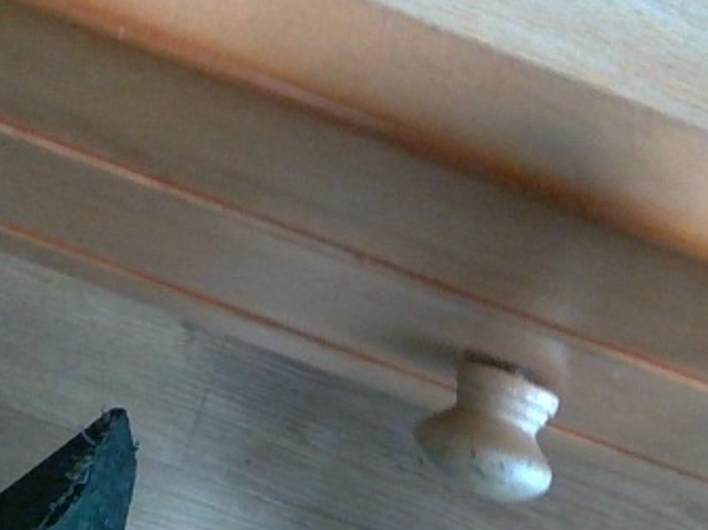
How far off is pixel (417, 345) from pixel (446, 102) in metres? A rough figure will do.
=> 0.08
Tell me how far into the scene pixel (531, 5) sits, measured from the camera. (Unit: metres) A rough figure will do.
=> 0.21
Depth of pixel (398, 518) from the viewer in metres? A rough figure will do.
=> 0.47
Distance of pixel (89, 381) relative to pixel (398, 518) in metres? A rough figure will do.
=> 0.19
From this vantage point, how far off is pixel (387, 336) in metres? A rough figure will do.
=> 0.15
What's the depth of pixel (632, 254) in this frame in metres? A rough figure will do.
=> 0.09
